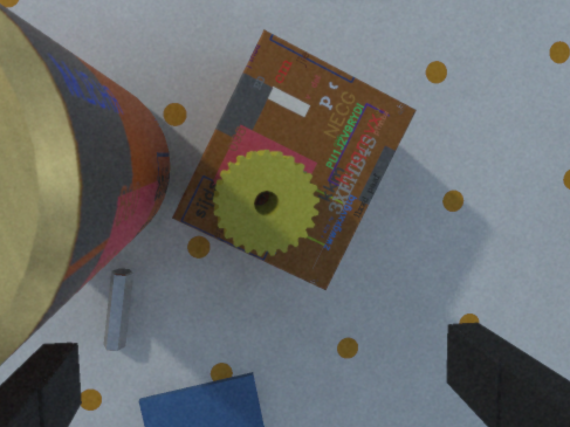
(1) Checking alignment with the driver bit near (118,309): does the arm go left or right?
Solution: Left
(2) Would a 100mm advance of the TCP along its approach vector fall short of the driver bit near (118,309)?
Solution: Nope
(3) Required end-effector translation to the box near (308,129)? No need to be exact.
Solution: 16mm to the right, 66mm up, 26mm forward
